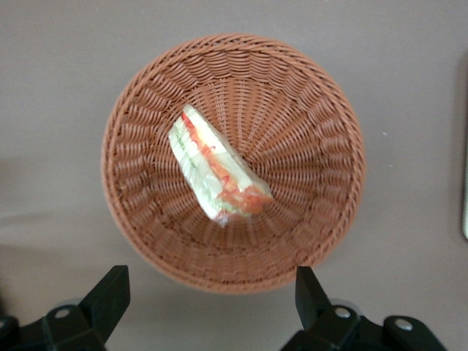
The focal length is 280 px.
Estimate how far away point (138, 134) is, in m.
0.333
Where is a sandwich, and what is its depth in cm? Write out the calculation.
Position in the image: (218, 176)
Endpoints: (191, 188), (233, 149)
Apparent size = sqrt((233 - 191)**2 + (188 - 149)**2) = 57 px
Physical size ~ 5.6 cm
Distance from the camera = focal length * physical size / apparent size = 280 * 5.6 / 57 = 27.5 cm
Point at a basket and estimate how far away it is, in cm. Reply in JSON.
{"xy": [146, 240], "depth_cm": 34.1}
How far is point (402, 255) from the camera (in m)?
0.389
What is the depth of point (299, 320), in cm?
41.6
